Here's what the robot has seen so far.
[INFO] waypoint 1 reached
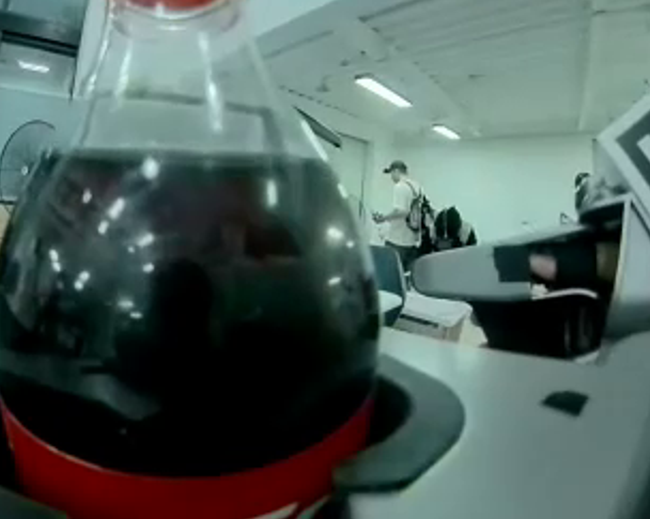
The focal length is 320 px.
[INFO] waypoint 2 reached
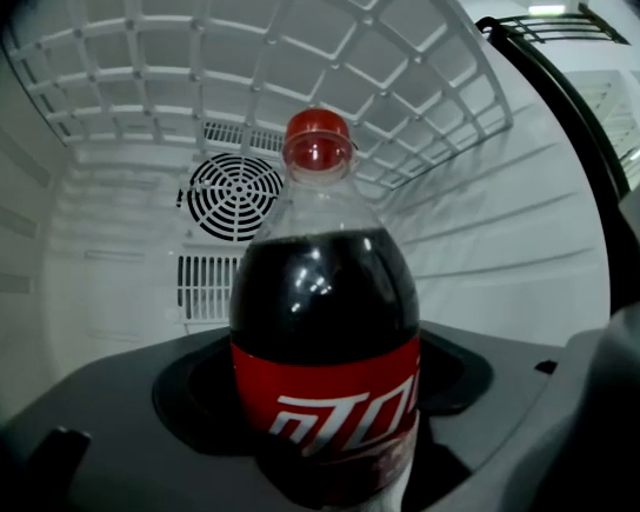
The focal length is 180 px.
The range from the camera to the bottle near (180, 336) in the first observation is 0.07 m.
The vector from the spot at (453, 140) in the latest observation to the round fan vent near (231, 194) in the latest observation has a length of 0.20 m.
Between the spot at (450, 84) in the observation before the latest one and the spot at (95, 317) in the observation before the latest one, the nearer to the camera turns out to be the spot at (95, 317) in the observation before the latest one.
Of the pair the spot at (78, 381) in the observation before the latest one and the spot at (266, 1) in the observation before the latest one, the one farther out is the spot at (266, 1) in the observation before the latest one.
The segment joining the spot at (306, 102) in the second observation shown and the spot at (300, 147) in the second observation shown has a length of 0.03 m.
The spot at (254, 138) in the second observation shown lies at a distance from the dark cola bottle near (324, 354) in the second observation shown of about 0.15 m.
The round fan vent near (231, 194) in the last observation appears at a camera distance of 0.13 m.
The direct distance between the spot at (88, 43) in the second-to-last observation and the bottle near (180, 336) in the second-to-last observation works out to 3.85 m.
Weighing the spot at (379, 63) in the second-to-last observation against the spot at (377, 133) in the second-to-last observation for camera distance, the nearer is the spot at (379, 63) in the second-to-last observation.
